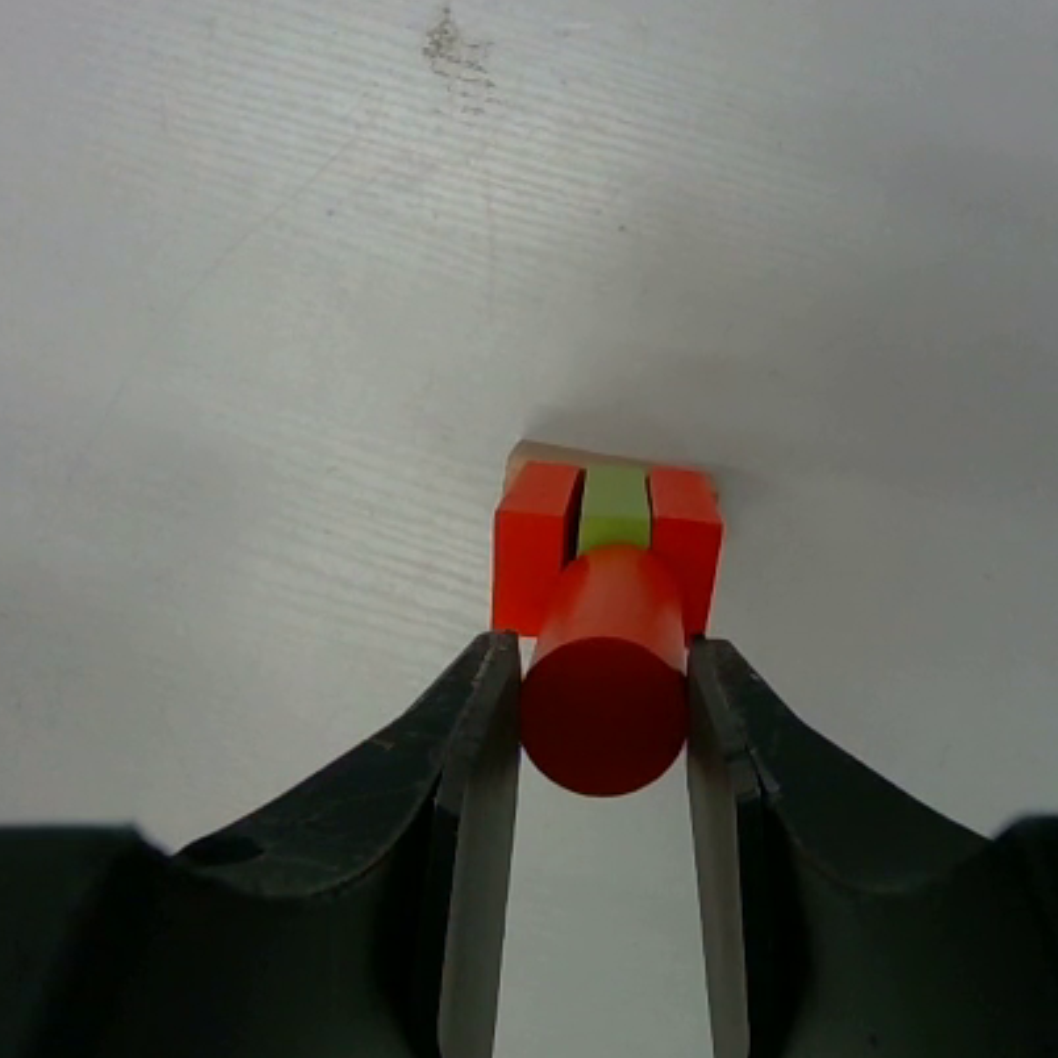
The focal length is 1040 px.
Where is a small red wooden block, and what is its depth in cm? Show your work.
Pixel: (543, 498)
Endpoints: (496, 543), (571, 553)
Apparent size = √((571 − 496)² + (553 − 543)²) = 76 px
Real size ≈ 1.4 cm
Distance from the camera = focal length × real size / apparent size = 1040 × 1.4 / 76 = 19.2 cm
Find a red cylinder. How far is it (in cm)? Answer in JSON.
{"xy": [606, 675], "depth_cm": 14.1}
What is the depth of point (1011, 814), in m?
0.283
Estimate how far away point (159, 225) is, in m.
0.251
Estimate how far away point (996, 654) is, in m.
0.271
